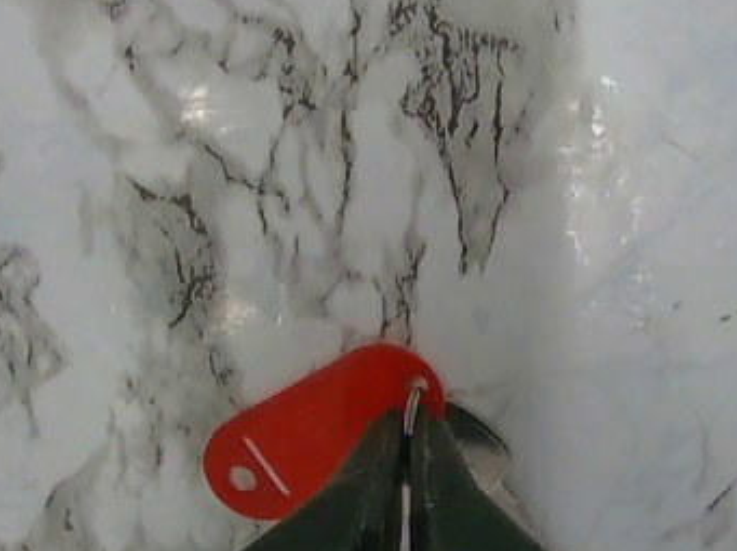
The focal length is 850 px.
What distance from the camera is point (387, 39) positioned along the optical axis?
0.139 m

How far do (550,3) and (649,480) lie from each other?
3.42 inches

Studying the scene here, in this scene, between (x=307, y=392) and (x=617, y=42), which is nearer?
(x=617, y=42)

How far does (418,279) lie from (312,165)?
27 mm

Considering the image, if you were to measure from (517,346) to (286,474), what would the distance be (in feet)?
0.163

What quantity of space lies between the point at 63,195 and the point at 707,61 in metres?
0.111

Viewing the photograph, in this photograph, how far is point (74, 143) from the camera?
15.0cm

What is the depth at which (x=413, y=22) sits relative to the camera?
138 millimetres

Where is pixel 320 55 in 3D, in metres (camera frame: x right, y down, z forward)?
(-0.007, -0.036, 0.141)

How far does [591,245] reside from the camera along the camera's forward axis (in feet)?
0.472

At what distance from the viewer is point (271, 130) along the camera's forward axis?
0.477ft

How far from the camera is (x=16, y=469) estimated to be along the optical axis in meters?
0.168

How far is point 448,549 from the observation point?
86 mm

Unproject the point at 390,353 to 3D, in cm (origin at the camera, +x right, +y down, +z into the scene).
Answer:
(0.4, 1.4, 15.2)

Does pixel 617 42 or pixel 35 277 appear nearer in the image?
pixel 617 42

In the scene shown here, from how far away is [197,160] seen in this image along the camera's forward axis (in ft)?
0.486

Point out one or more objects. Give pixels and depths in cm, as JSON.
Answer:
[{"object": "red key", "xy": [301, 435], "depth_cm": 15.7}]
